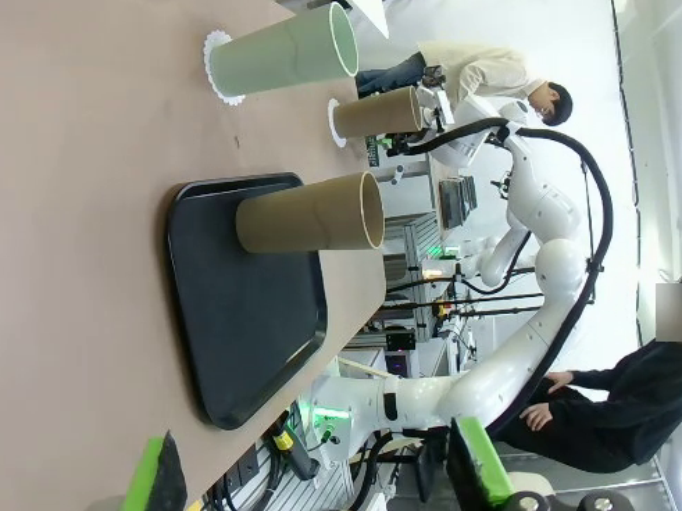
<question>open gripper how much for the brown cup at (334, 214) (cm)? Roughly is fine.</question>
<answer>I'd put it at 7 cm.</answer>
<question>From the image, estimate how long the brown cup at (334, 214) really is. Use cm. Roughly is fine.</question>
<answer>That's around 17 cm.</answer>
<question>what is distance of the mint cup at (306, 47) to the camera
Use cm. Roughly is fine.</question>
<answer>Close to 50 cm.</answer>
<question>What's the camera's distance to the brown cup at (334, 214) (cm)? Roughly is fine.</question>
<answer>About 52 cm.</answer>
